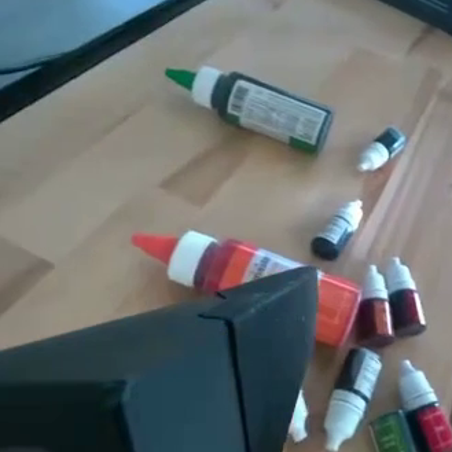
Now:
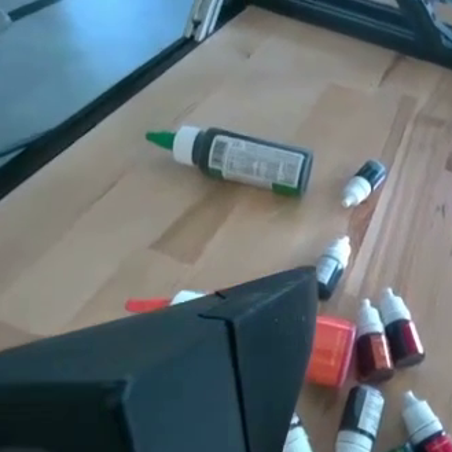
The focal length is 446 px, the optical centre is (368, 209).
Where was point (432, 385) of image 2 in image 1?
[429, 357]
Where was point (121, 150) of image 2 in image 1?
[138, 83]
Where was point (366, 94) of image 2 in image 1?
[391, 61]
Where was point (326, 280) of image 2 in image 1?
[335, 240]
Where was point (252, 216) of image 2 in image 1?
[265, 167]
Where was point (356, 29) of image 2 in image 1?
out of view
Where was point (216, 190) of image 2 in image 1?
[231, 136]
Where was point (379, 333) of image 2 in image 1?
[383, 299]
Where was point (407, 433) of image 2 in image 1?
[401, 400]
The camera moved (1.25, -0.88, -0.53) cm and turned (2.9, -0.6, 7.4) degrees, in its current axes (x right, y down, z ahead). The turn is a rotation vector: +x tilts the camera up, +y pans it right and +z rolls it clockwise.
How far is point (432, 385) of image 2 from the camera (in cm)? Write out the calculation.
Same point in image 1: (429, 357)
Lens distortion: small
Without the rotation = (429, 357) rotated by (-2.9, 0.6, -7.4) degrees = (455, 373)
Shift in x = 455 - 432 = 23 px
Pixels from centre = 455 - 368 = 87 px
Depth = (focal length × move right - pixels from centre × move ahead) / shift = (446 × 1.25 - 87 × (-0.53)) / 23 = (557.5 - (-46.11)) / 23 = 603.61 / 23 = 26.2 cm
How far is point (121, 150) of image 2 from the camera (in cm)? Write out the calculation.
Same point in image 1: (138, 83)
Lens distortion: small
Without the rotation = (138, 83) rotated by (-2.9, 0.6, -7.4) degrees = (134, 137)
Shift in x = 134 - 121 = 13 px
Pixels from centre = 134 - 368 = -234 px
Depth = (focal length × move right - pixels from centre × move ahead) / shift = (446 × 1.25 - (-234) × (-0.53)) / 13 = (557.5 - 124.02) / 13 = 433.48 / 13 = 33.3 cm
